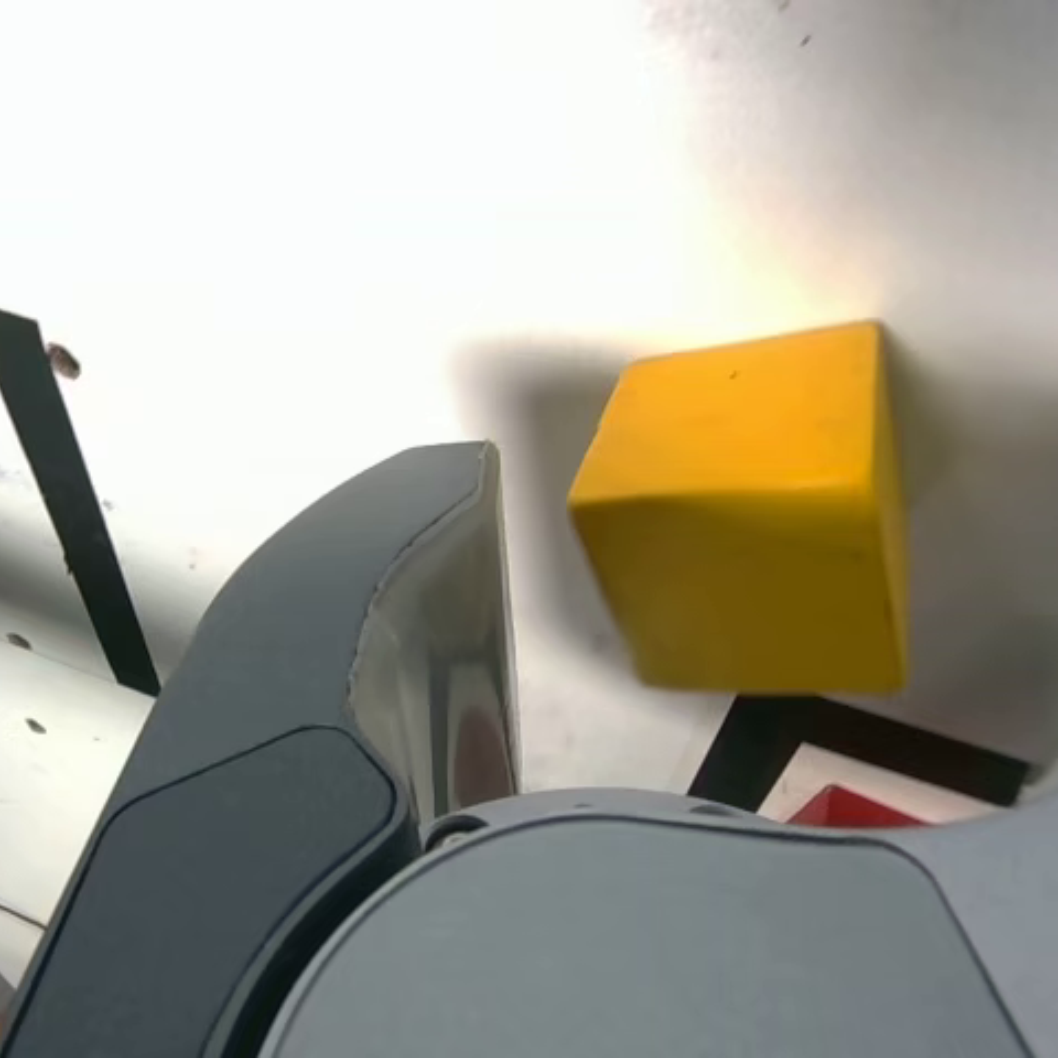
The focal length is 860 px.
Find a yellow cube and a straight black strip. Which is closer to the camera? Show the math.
Yellow cube: pixel (732, 497), depth ≈ 10.9 cm
Straight black strip: pixel (14, 347), depth ≈ 20.0 cm
Comparison: 10.9 < 20.0
Closer to the camera: yellow cube
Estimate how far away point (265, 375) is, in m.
0.179
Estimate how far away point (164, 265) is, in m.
0.169
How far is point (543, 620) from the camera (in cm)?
20.1
